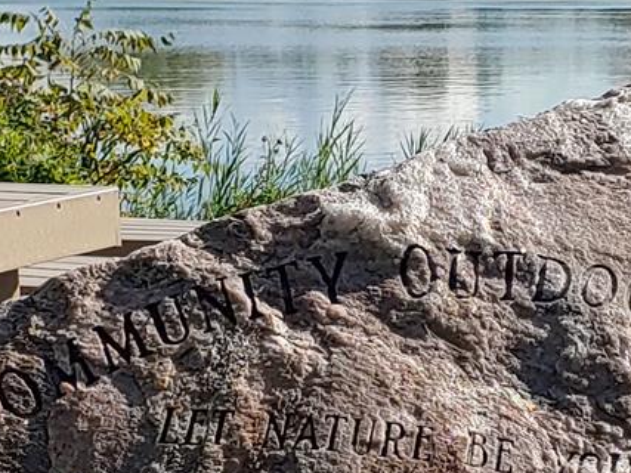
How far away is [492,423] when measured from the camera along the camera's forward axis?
2.58 meters

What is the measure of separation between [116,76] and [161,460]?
6106 millimetres

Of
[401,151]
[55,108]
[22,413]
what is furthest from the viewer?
[401,151]

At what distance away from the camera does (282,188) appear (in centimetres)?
843

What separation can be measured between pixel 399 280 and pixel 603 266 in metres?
0.26

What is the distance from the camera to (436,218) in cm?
268

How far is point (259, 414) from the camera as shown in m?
2.61

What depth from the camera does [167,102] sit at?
8261 millimetres

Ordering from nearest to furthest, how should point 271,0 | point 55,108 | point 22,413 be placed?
1. point 22,413
2. point 55,108
3. point 271,0

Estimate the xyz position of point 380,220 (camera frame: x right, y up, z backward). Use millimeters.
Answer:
(83, 20, -2660)

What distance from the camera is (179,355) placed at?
266cm

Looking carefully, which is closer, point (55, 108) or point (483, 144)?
point (483, 144)

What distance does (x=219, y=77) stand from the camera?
720 inches

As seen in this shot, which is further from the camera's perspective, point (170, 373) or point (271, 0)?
point (271, 0)

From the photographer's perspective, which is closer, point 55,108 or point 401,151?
point 55,108

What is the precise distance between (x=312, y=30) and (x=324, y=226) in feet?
80.1

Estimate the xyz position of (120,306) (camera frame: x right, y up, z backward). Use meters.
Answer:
(-0.25, -0.09, -2.70)

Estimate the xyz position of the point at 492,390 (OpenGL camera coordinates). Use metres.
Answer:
(0.22, -0.19, -2.61)

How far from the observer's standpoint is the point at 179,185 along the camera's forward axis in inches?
321

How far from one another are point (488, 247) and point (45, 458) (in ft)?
2.02

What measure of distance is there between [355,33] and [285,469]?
2354cm

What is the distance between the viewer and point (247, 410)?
2617 millimetres

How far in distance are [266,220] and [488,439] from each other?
414 mm
